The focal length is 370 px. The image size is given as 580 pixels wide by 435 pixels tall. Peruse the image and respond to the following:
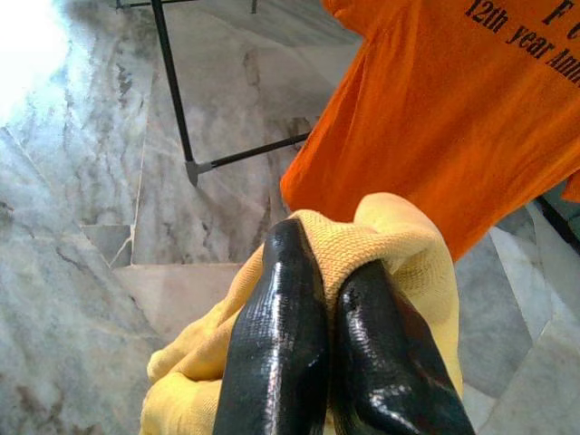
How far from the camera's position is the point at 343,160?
56.9 centimetres

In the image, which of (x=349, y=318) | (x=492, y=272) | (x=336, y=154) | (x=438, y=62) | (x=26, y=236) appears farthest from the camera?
(x=492, y=272)

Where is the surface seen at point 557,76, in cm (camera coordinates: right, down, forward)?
(29.7, -15.8, 41.1)

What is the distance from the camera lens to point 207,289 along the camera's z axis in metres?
0.776

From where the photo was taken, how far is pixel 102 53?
1024 millimetres

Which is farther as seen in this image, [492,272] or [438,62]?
[492,272]

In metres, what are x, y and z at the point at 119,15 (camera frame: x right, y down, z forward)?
(-0.528, -0.613, 1.113)

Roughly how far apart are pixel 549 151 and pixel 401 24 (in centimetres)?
24.1

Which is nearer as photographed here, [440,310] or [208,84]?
[440,310]

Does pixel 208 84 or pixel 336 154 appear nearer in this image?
pixel 336 154

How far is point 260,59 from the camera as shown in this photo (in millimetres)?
1164

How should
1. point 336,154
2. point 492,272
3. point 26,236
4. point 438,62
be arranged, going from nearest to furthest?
point 438,62 < point 336,154 < point 26,236 < point 492,272

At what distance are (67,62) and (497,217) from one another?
1091mm

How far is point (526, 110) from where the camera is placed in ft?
1.449

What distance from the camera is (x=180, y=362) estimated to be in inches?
5.19

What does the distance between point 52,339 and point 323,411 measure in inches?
30.40

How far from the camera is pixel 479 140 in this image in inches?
18.80

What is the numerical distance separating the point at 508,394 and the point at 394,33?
2.698ft

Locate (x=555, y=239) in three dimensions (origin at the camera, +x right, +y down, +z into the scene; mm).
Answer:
(783, 66, 1093)

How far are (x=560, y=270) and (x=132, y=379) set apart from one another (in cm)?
112.1

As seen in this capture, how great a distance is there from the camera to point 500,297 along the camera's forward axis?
944mm

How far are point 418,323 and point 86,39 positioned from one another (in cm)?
126.1

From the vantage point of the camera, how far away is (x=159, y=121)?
956 mm
